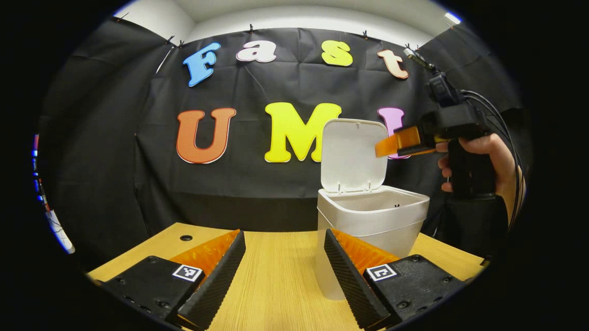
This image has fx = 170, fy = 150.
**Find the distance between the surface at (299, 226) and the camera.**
Close to 62.4 cm.

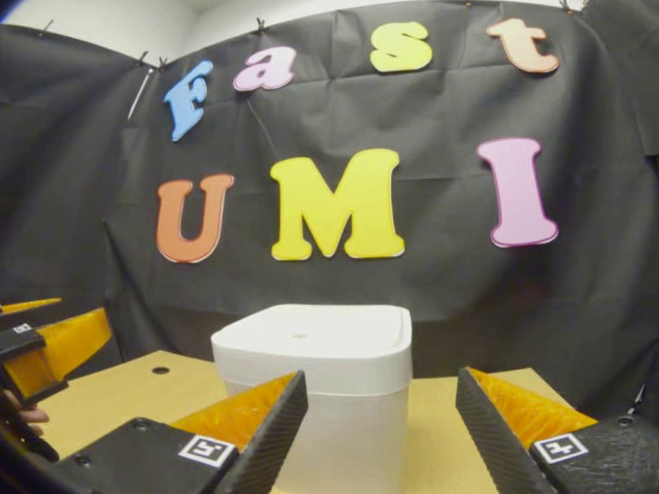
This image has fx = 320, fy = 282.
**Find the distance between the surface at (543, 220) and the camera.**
Close to 58.4 cm.

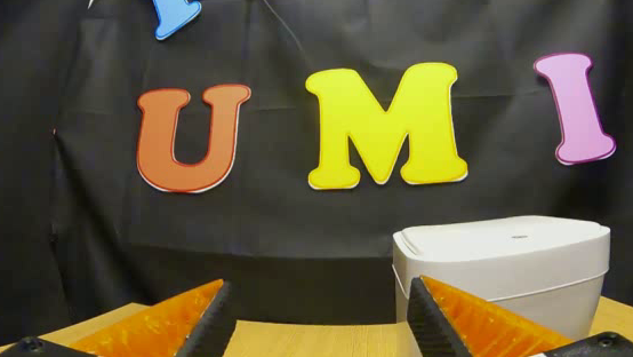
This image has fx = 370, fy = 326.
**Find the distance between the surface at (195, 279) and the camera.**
Close to 72.4 cm.

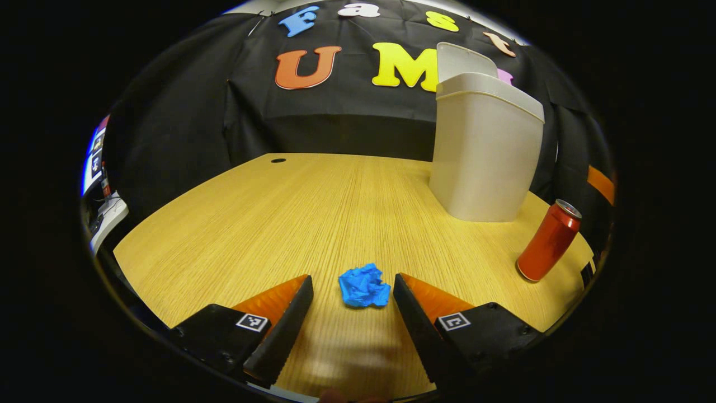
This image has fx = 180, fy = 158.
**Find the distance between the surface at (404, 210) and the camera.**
Close to 28.3 cm.

